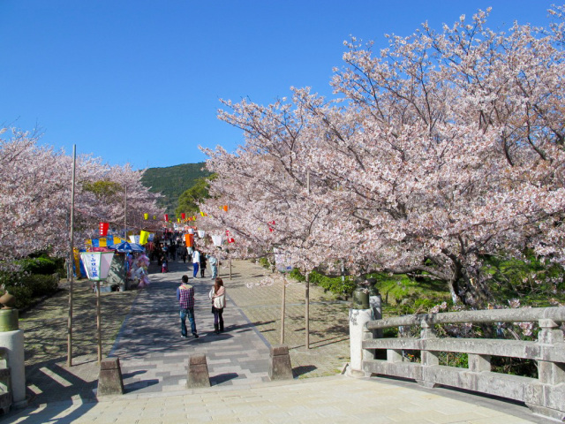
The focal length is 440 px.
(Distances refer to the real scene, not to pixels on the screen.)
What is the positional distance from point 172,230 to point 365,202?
69.8 metres

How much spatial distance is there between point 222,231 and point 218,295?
19.7 feet

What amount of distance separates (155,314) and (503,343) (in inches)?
473

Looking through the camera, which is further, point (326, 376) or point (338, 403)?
point (326, 376)

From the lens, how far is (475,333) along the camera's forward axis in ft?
28.0

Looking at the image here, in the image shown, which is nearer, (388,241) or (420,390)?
(420,390)

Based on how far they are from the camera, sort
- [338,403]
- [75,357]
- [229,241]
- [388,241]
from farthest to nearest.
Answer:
[229,241], [75,357], [388,241], [338,403]

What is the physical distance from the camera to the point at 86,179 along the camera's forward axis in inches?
857

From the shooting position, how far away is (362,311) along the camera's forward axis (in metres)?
8.15

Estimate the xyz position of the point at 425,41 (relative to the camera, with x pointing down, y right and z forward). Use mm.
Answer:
(-3960, 3343, 10305)

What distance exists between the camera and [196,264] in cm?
2423

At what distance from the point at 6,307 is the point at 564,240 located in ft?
30.4

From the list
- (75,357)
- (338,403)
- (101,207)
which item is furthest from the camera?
(101,207)

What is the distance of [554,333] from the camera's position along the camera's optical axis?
4.31 metres

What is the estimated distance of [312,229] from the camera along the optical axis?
9.64 meters

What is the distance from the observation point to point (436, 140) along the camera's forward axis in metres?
11.0

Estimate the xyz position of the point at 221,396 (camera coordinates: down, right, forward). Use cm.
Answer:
(294, -98, 705)

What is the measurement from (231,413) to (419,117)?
8599mm

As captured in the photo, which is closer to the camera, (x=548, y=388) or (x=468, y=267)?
(x=548, y=388)

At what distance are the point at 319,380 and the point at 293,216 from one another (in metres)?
3.80

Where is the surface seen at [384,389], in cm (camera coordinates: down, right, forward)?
(256, 146, 635)

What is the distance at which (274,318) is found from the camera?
13.7 meters

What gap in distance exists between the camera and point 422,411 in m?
4.86
